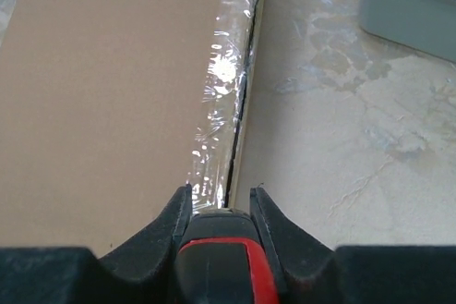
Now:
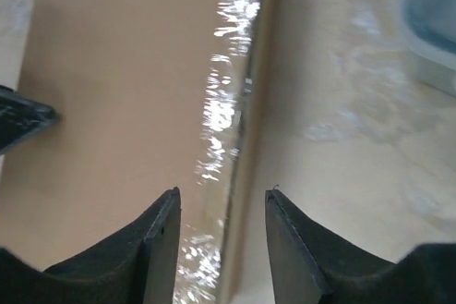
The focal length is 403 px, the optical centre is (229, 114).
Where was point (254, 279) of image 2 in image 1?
hidden
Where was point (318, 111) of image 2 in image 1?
[283, 67]
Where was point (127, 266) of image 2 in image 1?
on the gripper
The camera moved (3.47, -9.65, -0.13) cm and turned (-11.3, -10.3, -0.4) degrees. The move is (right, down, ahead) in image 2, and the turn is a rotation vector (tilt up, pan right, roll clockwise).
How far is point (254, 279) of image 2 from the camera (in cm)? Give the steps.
In image 1: hidden, so can't triangulate
Depth ≈ 29.7 cm
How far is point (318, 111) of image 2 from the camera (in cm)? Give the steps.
In image 1: (283, 67)
Lens distortion: small
With the camera's turn undone = (283, 67) rotated by (11.3, 10.3, 0.4) degrees = (365, -20)
Shift in y = -20 - 111 = -131 px
Pixels from centre = -20 - 114 = -134 px
Depth = (focal length · move down - pixels from centre · move ahead) / shift = (403 · (-9.65) - (-134) · (-0.13)) / (-131) = (-3888.95 - 17.42) / (-131) = -3906.37 / (-131) = 29.8 cm
